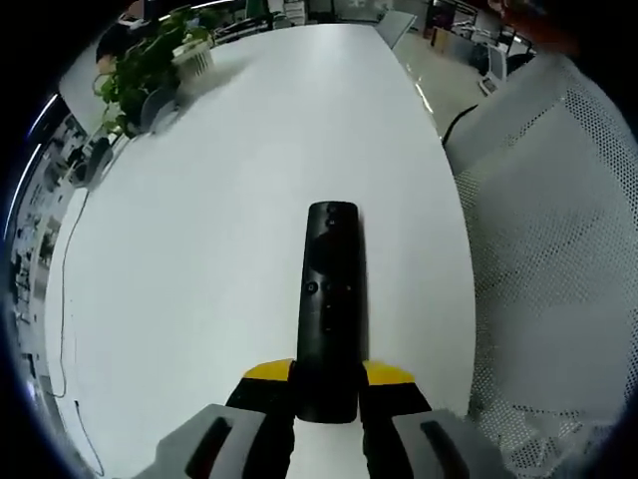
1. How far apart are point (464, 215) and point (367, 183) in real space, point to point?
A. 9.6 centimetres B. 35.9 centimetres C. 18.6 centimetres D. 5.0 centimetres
A
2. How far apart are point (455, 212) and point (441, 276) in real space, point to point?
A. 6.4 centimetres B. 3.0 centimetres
A
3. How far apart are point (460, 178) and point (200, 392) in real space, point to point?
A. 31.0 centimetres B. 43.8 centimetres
A
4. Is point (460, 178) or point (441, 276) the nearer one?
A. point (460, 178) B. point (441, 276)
B
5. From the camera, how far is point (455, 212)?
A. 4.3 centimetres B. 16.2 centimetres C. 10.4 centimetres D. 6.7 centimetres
B
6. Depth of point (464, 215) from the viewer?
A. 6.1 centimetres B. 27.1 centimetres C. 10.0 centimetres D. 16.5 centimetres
D
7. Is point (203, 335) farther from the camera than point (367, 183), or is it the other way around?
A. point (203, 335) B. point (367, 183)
B
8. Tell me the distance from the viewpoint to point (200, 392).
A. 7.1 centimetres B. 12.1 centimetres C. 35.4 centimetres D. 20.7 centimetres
B
